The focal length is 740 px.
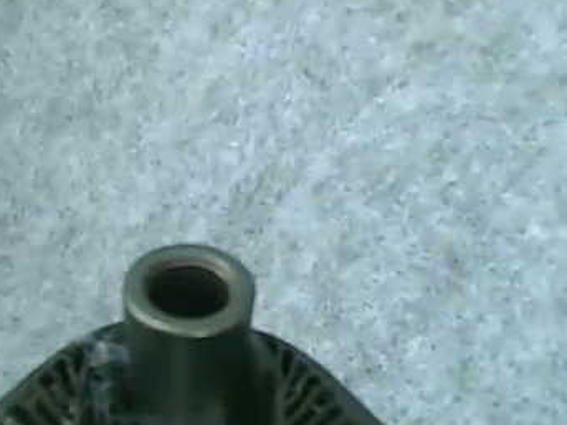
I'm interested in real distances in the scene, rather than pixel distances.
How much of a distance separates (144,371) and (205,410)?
0.012m

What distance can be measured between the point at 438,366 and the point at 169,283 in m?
0.082

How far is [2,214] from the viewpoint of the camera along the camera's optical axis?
20.1 cm

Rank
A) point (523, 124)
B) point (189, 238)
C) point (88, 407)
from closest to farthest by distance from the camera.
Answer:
1. point (88, 407)
2. point (523, 124)
3. point (189, 238)

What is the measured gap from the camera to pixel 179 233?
0.610 feet

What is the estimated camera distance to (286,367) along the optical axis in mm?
114

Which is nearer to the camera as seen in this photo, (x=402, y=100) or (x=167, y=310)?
(x=167, y=310)

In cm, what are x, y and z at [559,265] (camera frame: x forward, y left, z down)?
(16.0, -5.7, 1.1)

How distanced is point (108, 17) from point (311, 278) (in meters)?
0.088

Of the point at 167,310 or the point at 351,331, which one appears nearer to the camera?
the point at 167,310

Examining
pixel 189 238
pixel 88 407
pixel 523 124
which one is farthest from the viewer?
pixel 189 238

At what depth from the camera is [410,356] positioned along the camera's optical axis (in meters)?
0.168

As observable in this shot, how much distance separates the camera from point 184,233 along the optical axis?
18.5cm

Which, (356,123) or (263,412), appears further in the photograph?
(356,123)

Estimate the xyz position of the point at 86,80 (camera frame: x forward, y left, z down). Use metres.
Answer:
(0.196, 0.053, -0.035)

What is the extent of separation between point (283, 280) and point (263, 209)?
0.018 meters

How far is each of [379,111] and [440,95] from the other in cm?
1.4

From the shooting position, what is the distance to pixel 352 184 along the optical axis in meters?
0.174

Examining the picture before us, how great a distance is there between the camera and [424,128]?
170 mm

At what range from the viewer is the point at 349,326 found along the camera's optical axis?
0.173 m

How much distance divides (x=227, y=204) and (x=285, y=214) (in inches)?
0.59

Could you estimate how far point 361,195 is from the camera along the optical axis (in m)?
0.174

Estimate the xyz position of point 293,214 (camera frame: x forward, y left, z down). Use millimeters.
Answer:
(178, -2, 0)
